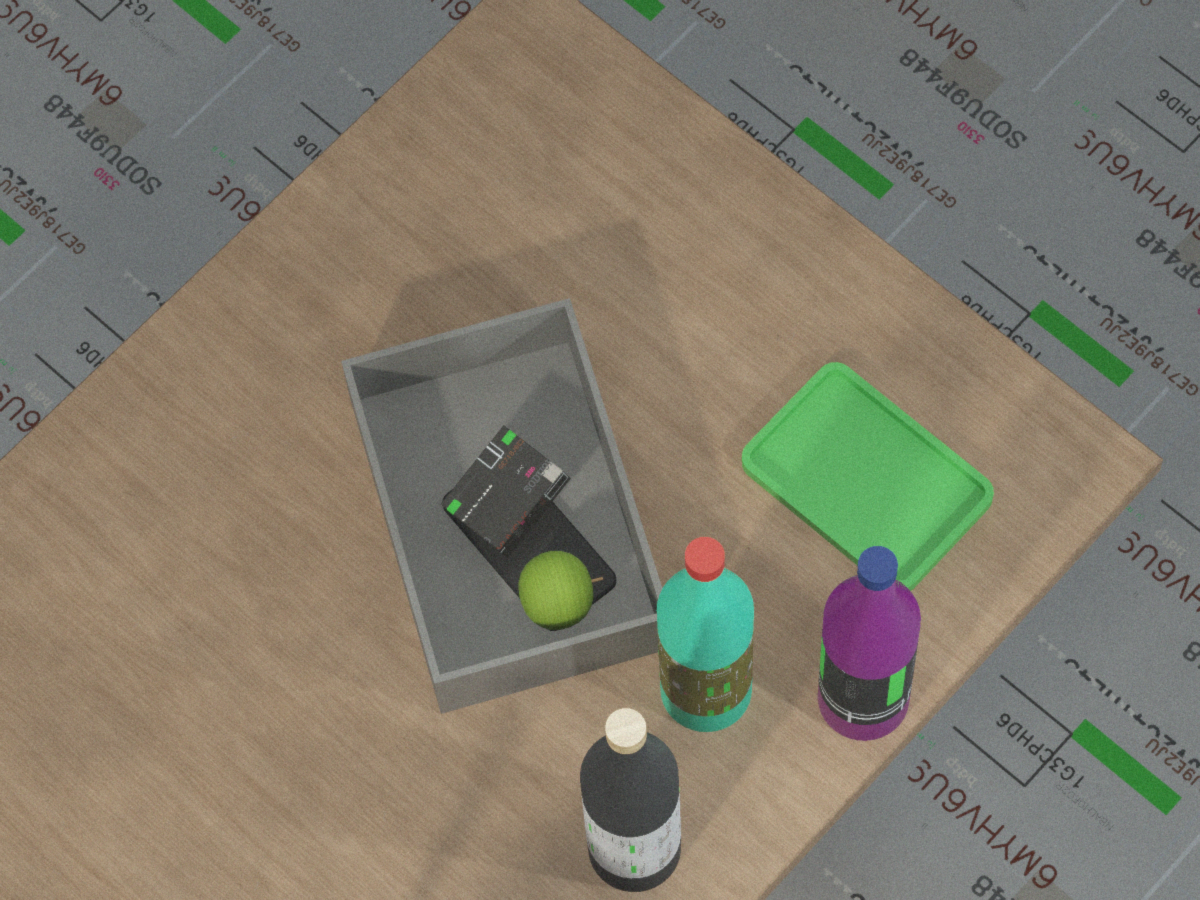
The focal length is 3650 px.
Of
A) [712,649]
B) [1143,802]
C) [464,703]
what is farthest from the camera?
[1143,802]

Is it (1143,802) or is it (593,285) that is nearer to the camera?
(593,285)

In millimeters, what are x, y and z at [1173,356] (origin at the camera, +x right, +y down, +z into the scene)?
(646, -105, 4107)

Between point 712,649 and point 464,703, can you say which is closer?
point 712,649

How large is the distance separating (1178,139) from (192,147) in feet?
3.75

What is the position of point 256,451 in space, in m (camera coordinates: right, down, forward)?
(-0.294, 0.001, 3.118)

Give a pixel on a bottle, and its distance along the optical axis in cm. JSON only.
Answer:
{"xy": [868, 649], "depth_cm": 281.7}

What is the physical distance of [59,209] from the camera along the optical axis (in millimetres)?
4223

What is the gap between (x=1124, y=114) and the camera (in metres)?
4.23

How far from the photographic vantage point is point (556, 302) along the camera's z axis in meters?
3.08

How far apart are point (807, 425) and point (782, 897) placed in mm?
912

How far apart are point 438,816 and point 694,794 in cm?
21.0

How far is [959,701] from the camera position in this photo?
155.64 inches

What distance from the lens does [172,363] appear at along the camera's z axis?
3.15m

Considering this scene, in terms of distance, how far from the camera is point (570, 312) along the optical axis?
3.08 metres

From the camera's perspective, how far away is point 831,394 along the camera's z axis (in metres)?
3.12

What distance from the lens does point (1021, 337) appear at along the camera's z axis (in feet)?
13.52

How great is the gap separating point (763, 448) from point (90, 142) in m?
1.41
